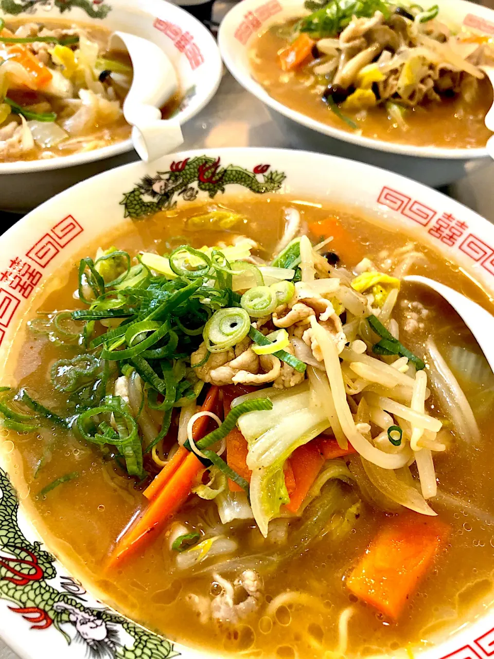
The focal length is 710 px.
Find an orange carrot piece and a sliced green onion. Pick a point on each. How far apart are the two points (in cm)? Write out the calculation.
Orange carrot piece: at (182, 451), depth ≈ 27.0 cm
Sliced green onion: at (232, 421), depth ≈ 26.4 cm
Difference across the image ≈ 2.2 cm
Depth difference = 27.0 − 26.4 = 0.6 cm
Straight-line distance = √(difference across the image² + depth difference²) = √(2.2² + 0.6²) = 2.3 cm
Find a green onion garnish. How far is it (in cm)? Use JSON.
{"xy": [391, 344], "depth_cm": 29.9}
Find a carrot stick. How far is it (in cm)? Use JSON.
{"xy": [167, 489], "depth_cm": 26.4}
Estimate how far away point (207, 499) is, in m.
0.268
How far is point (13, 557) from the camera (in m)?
0.238
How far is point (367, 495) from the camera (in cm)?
27.7
